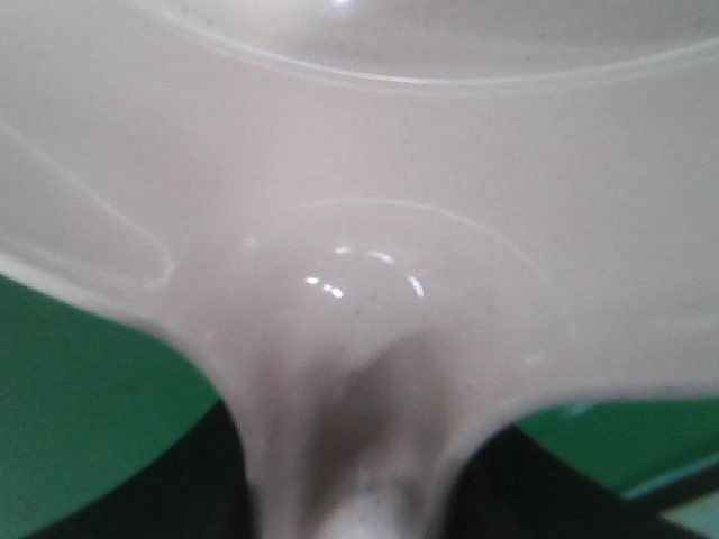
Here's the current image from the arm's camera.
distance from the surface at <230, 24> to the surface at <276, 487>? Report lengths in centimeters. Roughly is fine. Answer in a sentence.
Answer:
Taking depth into account, the surface at <230, 24> and the surface at <276, 487> are 9 centimeters apart.
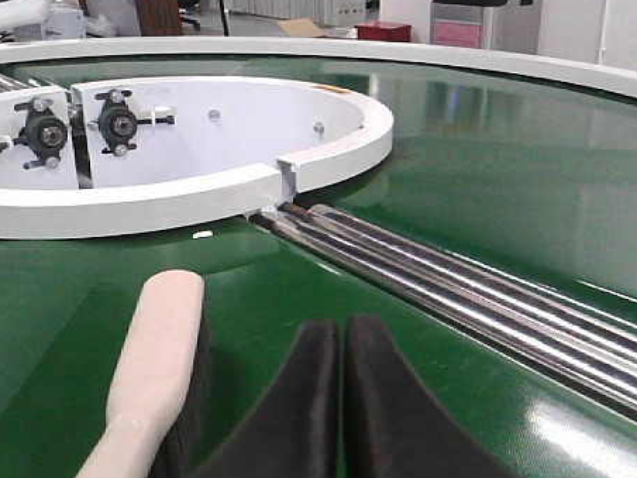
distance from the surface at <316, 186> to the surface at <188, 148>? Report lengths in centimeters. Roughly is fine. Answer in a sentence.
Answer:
Taking depth into account, the surface at <316, 186> and the surface at <188, 148> are 49 centimeters apart.
